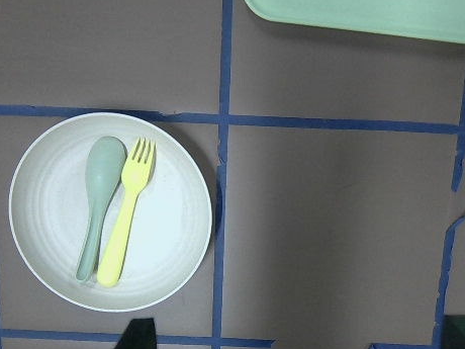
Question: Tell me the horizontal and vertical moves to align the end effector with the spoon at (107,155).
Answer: left 17.0 cm / up 3.2 cm

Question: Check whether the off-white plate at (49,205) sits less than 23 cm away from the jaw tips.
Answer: no

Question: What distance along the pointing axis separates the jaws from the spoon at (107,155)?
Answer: 31.1 cm

